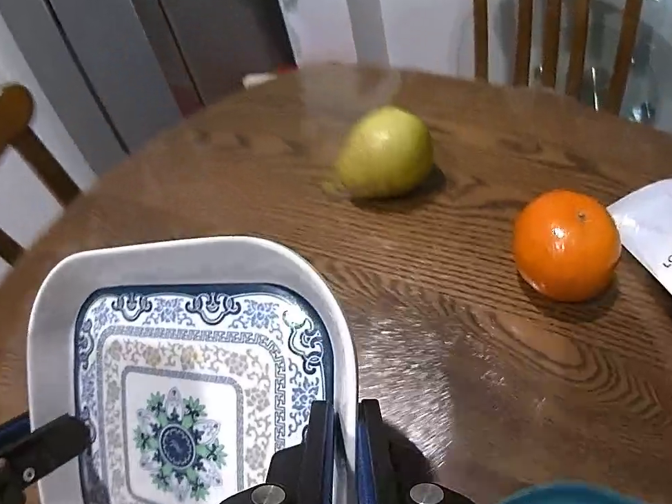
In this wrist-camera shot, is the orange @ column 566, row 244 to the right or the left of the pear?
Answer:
right
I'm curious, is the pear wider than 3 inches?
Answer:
No
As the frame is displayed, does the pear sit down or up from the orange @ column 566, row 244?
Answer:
up
